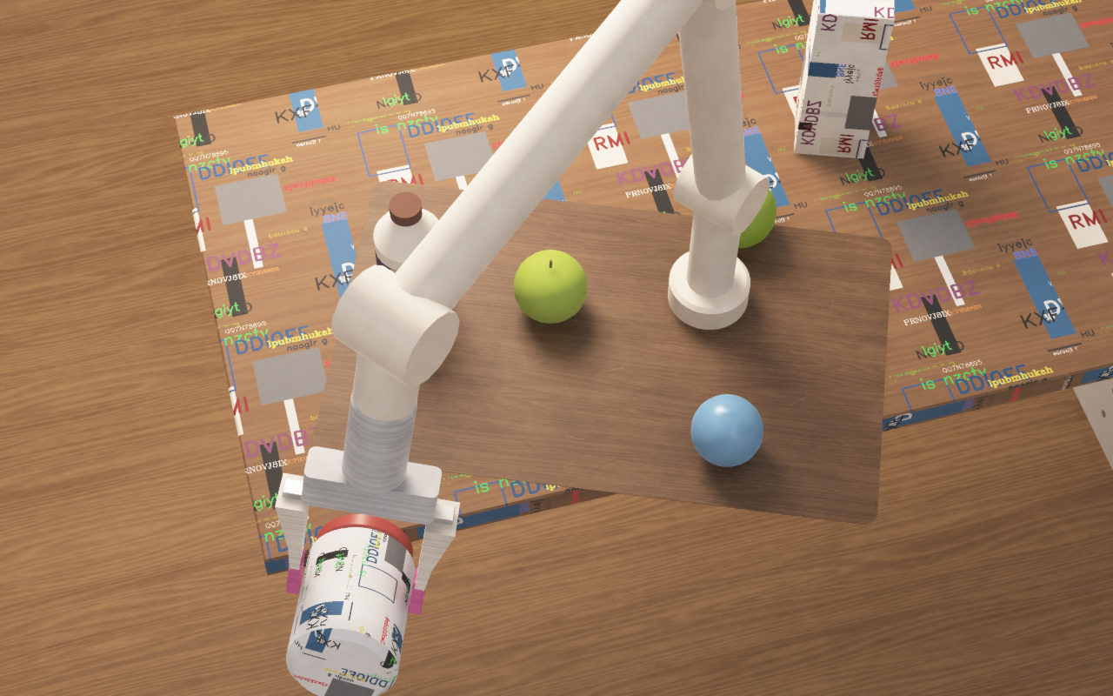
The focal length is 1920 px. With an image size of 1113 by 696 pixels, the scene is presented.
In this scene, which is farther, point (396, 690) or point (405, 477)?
point (396, 690)

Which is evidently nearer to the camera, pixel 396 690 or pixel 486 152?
pixel 486 152

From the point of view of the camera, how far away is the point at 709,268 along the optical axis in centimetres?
180.1

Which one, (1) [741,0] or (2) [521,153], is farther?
(1) [741,0]

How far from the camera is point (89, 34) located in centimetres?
314.4

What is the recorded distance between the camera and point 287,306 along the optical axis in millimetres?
1875

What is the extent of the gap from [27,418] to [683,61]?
60.33 inches

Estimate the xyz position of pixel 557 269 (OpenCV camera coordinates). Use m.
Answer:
(0.001, -0.075, 1.821)

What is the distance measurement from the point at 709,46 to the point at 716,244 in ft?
1.063

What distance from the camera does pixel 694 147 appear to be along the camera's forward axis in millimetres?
1641

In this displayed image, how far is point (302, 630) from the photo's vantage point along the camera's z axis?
1.459m

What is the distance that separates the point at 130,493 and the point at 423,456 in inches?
40.08

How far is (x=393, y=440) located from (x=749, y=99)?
802 millimetres

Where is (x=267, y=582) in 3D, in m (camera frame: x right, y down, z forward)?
(-0.393, 0.319, 2.607)

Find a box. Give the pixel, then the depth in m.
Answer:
[842, 76], 1.876 m

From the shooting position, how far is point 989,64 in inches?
80.72

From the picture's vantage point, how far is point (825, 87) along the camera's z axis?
1.892m

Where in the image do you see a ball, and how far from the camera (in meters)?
(727, 430), 1.729 meters

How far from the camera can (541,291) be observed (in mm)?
1816
